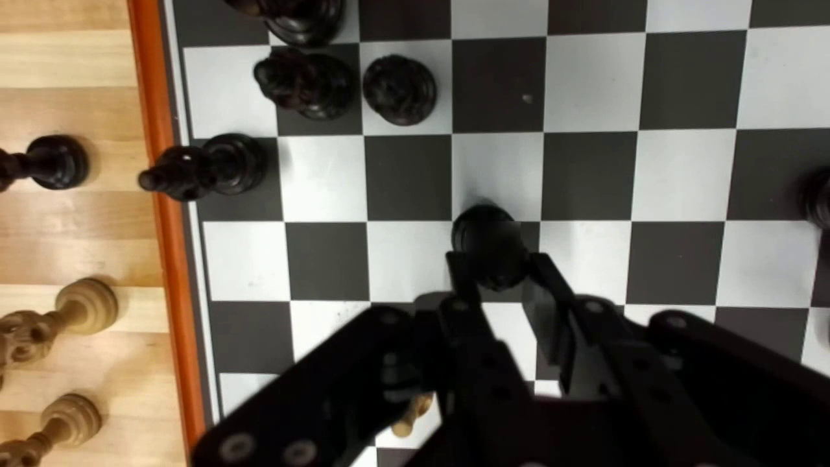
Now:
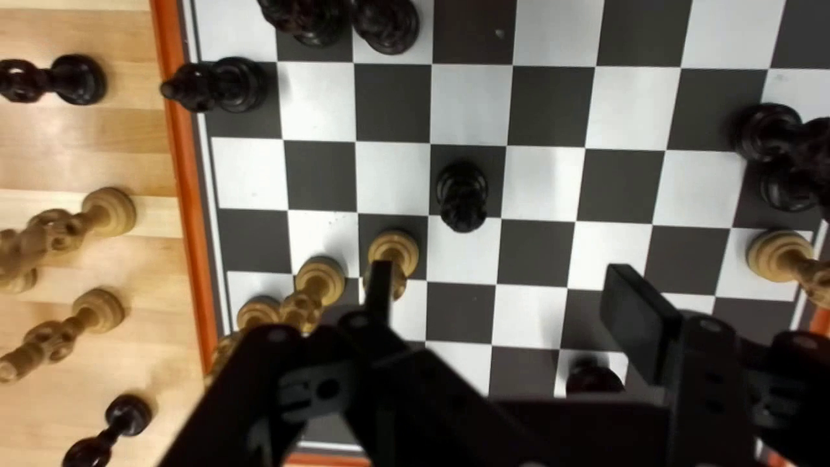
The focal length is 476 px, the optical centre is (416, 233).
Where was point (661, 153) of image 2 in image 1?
[721, 224]
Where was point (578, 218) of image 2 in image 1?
[628, 300]
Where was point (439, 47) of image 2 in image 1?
[460, 115]
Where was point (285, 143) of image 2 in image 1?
[287, 225]
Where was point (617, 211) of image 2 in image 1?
[673, 291]
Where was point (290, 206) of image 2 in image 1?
[293, 296]
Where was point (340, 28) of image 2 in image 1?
[349, 99]
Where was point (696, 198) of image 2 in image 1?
[765, 274]
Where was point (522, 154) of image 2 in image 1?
[559, 229]
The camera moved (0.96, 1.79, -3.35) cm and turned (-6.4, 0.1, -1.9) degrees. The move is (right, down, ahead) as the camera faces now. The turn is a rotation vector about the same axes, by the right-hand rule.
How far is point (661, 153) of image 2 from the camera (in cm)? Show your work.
In image 1: (721, 224)
Lens distortion: small
With the camera's turn undone = (721, 224) rotated by (6.4, -0.1, 1.9) degrees = (723, 181)
Shift in x = 723 - 661 = 62 px
Pixels from centre = 723 - 416 = 307 px
Depth = (focal length * move right - pixels from centre * move ahead) / shift = (476 * 0.96 - 307 * (-3.35)) / 62 = (456.96 - (-1028.45)) / 62 = 1485.41 / 62 = 24.0 cm
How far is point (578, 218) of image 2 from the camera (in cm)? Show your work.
In image 1: (628, 300)
Lens distortion: small
With the camera's turn undone = (628, 300) rotated by (6.4, -0.1, 1.9) degrees = (623, 253)
Shift in x = 623 - 578 = 45 px
Pixels from centre = 623 - 416 = 207 px
Depth = (focal length * move right - pixels from centre * move ahead) / shift = (476 * 0.96 - 207 * (-3.35)) / 45 = (456.96 - (-693.45)) / 45 = 1150.41 / 45 = 25.6 cm
